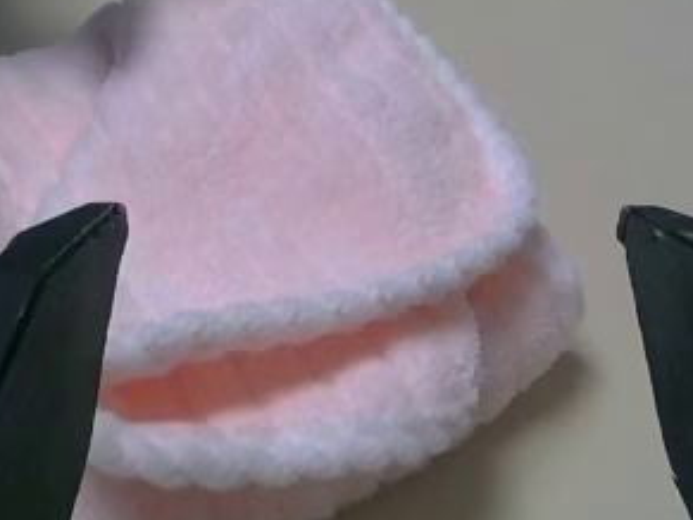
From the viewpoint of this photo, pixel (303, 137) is 222 mm away.
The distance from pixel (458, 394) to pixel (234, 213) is 62 mm.
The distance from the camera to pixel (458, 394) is 197 mm.
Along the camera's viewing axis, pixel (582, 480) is 218 mm out.
